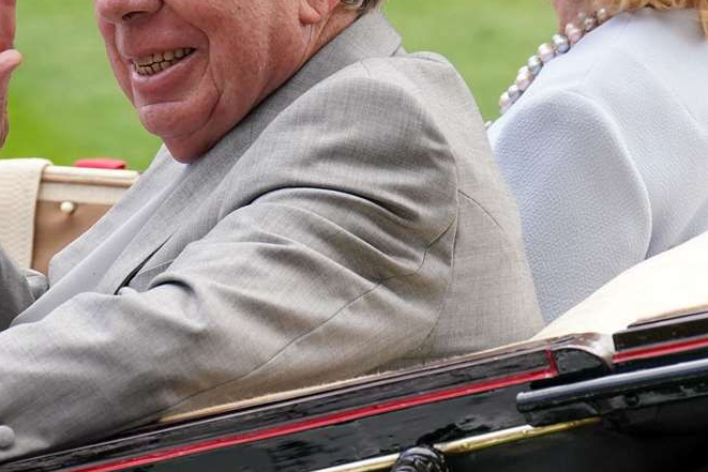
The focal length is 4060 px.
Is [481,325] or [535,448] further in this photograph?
[481,325]

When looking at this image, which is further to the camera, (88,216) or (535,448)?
(88,216)

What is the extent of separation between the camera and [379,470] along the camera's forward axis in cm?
382

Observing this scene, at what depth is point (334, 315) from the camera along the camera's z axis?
4207 mm

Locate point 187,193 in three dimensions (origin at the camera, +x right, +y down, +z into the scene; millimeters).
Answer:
(-203, -52, 4961)

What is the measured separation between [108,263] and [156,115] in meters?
0.38

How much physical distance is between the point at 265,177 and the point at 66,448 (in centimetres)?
47

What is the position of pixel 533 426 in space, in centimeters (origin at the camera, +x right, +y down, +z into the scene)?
(16, 17, 370)

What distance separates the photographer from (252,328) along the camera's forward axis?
414cm

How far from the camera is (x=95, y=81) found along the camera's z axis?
49.1ft

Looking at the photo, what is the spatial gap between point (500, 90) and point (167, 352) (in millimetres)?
10269

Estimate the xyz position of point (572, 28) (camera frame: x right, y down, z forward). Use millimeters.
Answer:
(305, -291, 5690)

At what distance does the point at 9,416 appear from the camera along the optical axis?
161 inches

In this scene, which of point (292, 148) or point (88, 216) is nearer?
point (292, 148)

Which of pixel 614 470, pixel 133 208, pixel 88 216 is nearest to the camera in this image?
pixel 614 470

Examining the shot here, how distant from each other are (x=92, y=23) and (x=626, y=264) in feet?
37.5

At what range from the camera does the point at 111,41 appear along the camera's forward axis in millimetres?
4974

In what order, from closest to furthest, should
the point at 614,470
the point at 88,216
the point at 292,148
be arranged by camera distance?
the point at 614,470 → the point at 292,148 → the point at 88,216

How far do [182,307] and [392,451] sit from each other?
0.39 meters

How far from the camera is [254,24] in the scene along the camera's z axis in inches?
187

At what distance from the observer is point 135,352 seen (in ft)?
13.4

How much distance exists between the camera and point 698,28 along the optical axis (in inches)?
219

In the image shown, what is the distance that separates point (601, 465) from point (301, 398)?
34 centimetres
